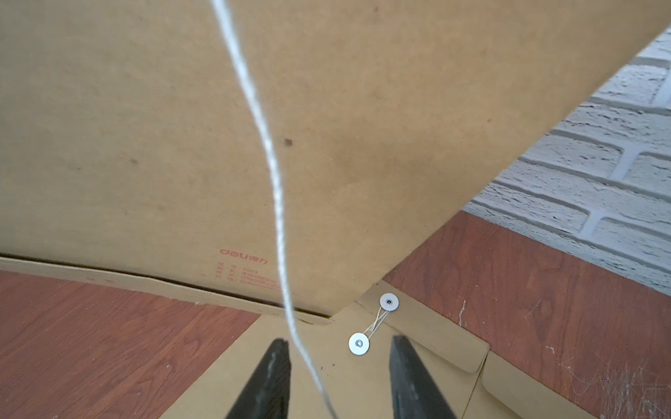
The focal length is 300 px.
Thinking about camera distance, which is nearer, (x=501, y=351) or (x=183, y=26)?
(x=183, y=26)

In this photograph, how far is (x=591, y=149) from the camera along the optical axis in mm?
346

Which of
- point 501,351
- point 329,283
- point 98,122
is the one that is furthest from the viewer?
point 501,351

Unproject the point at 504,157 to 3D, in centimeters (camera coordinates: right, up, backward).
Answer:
(5.6, 1.6, -9.6)

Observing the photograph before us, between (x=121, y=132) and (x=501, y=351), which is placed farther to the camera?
(x=501, y=351)

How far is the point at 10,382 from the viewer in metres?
0.362

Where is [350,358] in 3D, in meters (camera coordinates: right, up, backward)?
(0.017, -0.153, -0.347)

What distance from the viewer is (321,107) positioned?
8.6 centimetres

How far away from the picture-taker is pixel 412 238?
135 millimetres

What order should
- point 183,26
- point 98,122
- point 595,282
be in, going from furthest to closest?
point 595,282 > point 98,122 > point 183,26

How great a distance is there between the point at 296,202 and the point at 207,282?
83mm

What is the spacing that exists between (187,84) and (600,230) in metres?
0.497

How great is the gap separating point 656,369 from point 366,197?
1.360 feet

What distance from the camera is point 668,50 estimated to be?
266 mm

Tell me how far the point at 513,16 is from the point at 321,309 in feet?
0.561

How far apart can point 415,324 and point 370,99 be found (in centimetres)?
33.5

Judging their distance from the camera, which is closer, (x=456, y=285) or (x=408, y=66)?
(x=408, y=66)

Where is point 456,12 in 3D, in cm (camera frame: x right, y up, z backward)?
(2.8, 4.2, -6.5)

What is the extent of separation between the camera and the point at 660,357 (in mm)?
326

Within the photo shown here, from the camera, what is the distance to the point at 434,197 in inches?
4.47

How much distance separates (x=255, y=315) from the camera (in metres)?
0.397

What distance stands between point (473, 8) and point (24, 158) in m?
0.146

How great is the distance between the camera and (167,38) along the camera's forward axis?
0.245 ft
